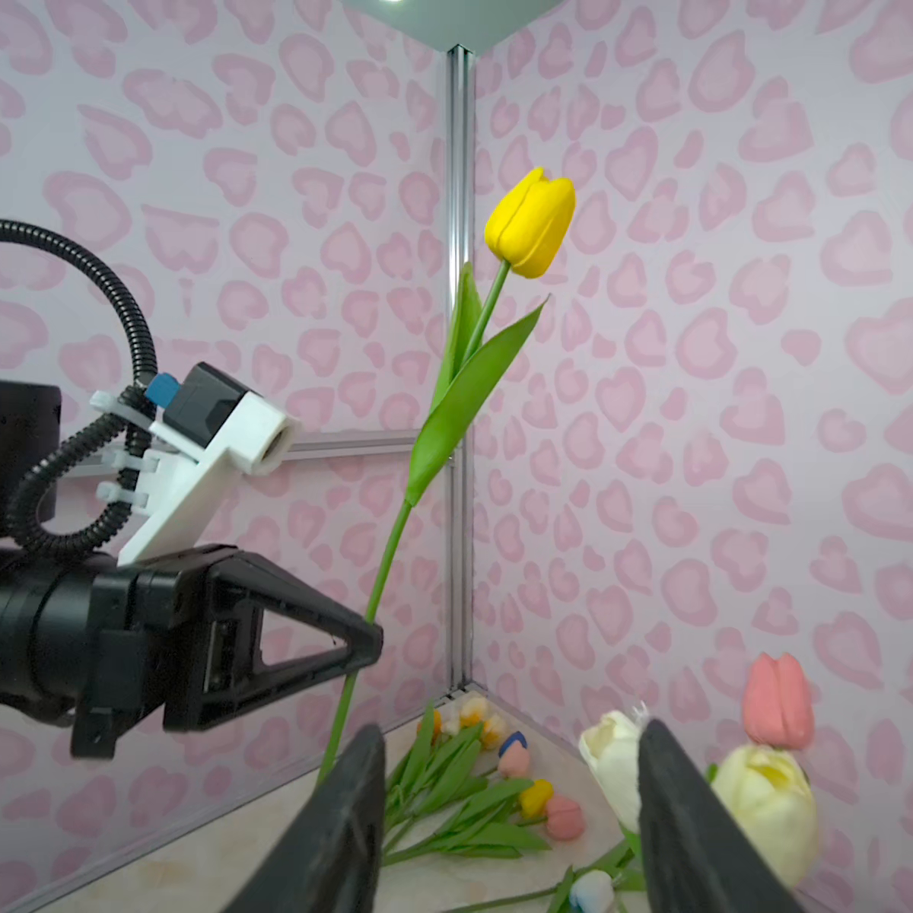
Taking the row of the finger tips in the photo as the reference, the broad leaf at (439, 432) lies above it.
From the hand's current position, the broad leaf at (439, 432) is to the left.
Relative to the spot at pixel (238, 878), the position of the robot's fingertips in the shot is higher.
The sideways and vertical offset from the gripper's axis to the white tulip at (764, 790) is 85 millimeters right and 78 millimeters down.
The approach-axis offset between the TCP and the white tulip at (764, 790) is 41 millimeters.
